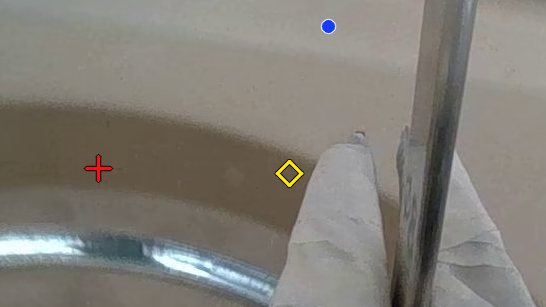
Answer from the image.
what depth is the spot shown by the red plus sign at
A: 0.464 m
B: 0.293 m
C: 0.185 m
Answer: C
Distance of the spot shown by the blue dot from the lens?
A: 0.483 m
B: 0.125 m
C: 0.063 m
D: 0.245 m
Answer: D
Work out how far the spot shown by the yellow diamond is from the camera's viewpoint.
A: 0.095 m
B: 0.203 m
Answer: B
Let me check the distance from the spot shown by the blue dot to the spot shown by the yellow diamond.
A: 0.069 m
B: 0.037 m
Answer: A
